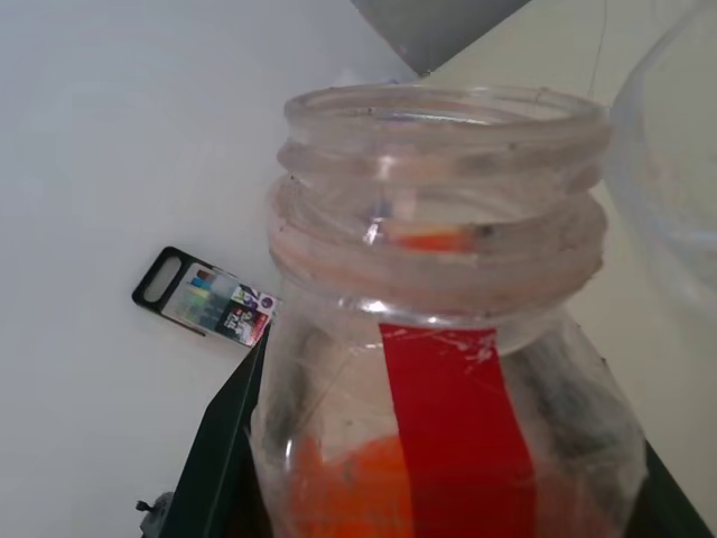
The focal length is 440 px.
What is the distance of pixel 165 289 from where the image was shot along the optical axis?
53.0cm

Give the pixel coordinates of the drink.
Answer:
[359, 494]

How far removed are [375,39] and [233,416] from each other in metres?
0.881

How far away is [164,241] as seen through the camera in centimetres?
55.7

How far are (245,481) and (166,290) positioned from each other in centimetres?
51.4

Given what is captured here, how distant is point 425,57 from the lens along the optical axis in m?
0.825

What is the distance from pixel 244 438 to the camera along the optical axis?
0.068m

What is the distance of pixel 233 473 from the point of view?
0.202ft

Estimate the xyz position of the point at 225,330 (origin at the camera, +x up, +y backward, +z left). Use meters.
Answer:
(-0.067, -0.517, 0.157)

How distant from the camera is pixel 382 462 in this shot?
7.4 centimetres

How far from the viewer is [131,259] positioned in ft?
1.748

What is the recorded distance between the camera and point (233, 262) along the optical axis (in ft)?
1.972

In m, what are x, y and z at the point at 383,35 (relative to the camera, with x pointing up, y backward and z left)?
(0.443, -0.819, -0.043)

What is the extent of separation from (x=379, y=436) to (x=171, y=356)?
0.520 m

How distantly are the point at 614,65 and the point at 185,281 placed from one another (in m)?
0.487
